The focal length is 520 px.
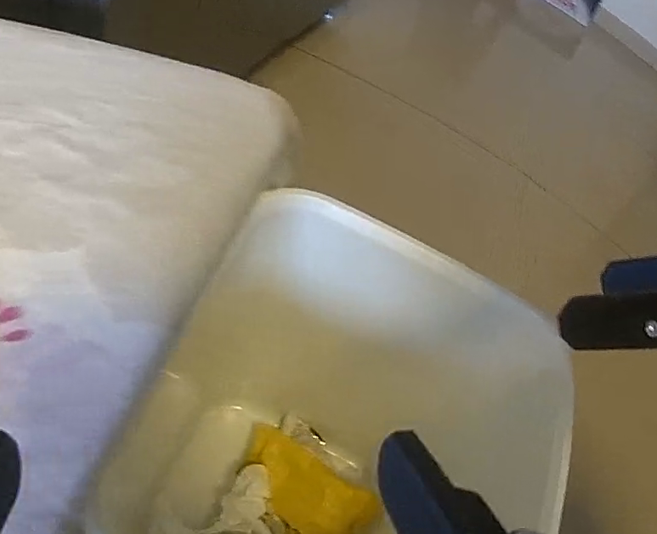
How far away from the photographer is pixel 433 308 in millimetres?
324

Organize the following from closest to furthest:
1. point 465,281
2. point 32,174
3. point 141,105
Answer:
point 32,174
point 141,105
point 465,281

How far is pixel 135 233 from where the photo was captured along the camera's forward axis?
187 millimetres

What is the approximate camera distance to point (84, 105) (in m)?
0.225

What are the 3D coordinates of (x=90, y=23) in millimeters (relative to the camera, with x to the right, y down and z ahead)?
(-191, -215, 382)

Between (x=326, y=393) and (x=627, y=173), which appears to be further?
(x=627, y=173)

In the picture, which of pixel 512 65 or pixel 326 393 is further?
pixel 512 65

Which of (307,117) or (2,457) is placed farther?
(307,117)

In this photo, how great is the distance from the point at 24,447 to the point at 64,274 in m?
0.065

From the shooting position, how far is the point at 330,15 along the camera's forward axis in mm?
1044

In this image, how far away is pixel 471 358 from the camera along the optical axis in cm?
33.9

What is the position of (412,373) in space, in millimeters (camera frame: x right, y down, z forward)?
(63, 75, 371)

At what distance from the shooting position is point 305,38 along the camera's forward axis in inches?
36.88

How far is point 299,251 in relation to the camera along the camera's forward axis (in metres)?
0.318

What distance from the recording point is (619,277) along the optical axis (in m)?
0.218

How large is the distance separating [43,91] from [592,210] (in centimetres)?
94.9

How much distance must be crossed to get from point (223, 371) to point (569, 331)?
1.041ft

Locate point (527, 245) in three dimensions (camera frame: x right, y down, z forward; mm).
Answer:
(311, -36, 769)

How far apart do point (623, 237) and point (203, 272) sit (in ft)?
3.118

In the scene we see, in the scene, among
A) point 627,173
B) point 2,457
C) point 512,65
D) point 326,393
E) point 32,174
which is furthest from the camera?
point 512,65

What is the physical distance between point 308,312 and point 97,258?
20.2 centimetres

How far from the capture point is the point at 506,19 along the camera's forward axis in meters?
1.492

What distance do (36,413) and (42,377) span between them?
0.041 feet
